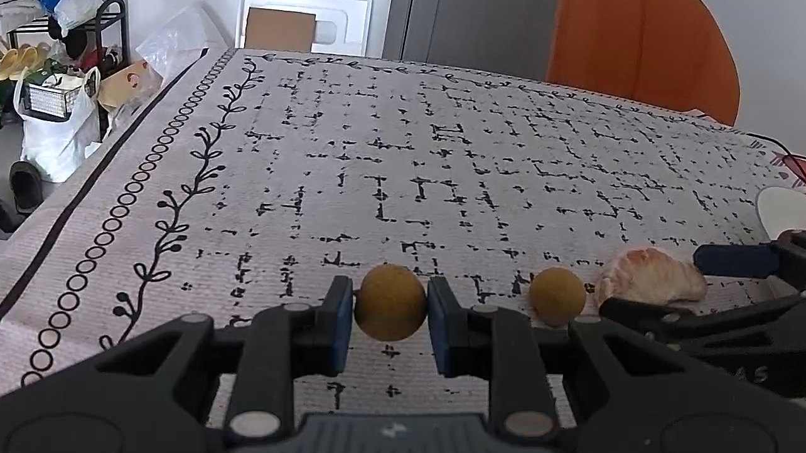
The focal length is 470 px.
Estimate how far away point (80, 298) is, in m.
0.162
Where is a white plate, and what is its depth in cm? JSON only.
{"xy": [782, 209], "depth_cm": 28.2}
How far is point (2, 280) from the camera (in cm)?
15.7
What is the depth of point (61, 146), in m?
1.208
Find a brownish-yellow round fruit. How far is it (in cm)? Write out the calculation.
Position in the image: (392, 295)
Endpoints: (386, 341), (395, 265)
Apparent span = √((395 − 386)² + (341 − 265)²) = 77 px
Actual span ≈ 2.3 cm
Distance from the camera = focal length × actual span ÷ apparent span = 470 × 2.3 ÷ 77 = 14.0 cm
